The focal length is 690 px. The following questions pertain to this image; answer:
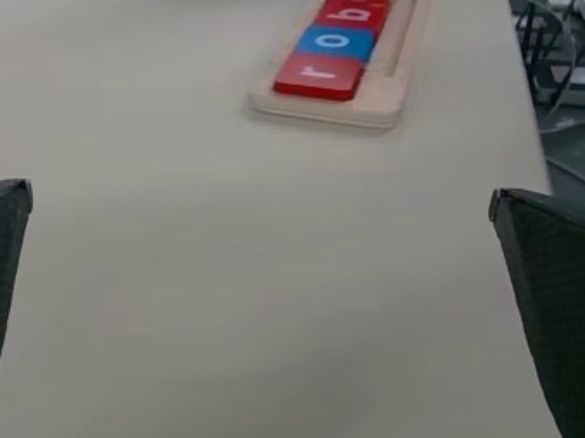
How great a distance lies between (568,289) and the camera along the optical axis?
0.284ft

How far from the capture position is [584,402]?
0.275 ft

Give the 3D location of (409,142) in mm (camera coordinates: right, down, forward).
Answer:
(43, -29, 256)

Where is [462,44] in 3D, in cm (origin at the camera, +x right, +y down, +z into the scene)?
(8.0, -8.3, 32.5)

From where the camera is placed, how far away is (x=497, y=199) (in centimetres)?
10.9

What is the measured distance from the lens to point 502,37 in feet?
1.086

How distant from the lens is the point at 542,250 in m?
0.094

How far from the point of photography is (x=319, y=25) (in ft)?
1.056

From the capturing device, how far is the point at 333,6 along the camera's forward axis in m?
0.341

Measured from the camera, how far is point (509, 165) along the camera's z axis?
0.245m

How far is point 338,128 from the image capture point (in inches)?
10.40
